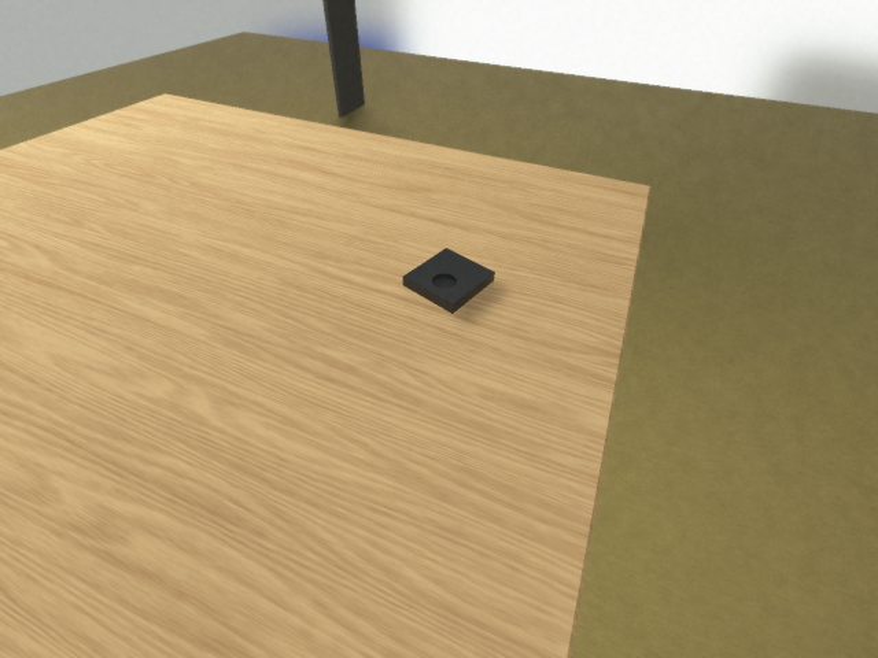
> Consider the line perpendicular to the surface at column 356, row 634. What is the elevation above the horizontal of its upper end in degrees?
90
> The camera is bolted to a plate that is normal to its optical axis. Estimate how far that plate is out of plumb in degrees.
45
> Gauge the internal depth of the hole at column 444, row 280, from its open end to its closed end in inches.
0.2
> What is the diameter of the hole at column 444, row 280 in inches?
0.8
